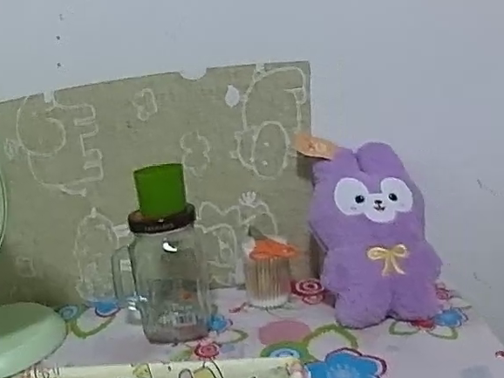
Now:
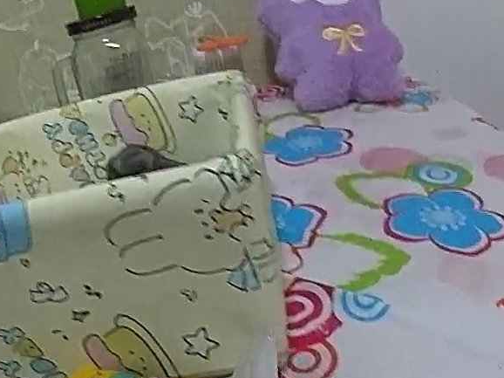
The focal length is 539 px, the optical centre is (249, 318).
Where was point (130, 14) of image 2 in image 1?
[190, 217]
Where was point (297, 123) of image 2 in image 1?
[336, 343]
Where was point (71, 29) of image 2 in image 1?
[134, 226]
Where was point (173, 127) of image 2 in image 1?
out of view
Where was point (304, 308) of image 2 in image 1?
out of view
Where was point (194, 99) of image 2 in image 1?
out of view
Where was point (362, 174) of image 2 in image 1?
out of view
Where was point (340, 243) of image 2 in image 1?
out of view
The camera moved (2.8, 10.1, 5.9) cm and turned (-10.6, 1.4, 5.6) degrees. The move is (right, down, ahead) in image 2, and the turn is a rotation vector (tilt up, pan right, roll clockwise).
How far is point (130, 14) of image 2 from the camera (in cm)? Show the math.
Same point in image 1: (190, 217)
Lens distortion: too large to triangulate
Depth ~ 44.9 cm
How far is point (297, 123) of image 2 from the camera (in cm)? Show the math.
Same point in image 1: (336, 343)
Lens distortion: too large to triangulate
Depth ~ 48.6 cm
